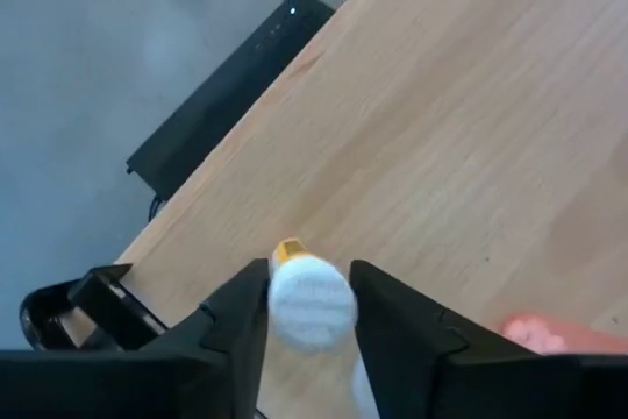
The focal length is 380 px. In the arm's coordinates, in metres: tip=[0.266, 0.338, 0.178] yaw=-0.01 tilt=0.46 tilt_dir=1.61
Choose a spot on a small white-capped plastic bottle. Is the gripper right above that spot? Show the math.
Small white-capped plastic bottle: at (311, 305)
Going straight down, the gripper lands at: (316, 278)
Error right in the picture ≈ -0.003 m
Error up in the picture ≈ -0.005 m
Picture right, in the arm's axes = (cos(yaw), sin(yaw)) = (cos(-0.01), sin(-0.01)) = (1.000, -0.010)
Picture up, in the arm's axes = (-sin(yaw), cos(yaw)) = (0.010, 1.000)
Move = error right × picture right + error up × picture up = -0.003 × (1.000, -0.010) + (-0.005) × (0.010, 1.000) = (-0.003, -0.005) m
Target = tip + move = (0.266, 0.338) + (-0.003, -0.005) = (0.263, 0.333) m
Length of the move = √((-0.003)² + (-0.005)²) = 0.006 m
Lined up (within 0.02 m)? 0.006 < 0.02, so yes
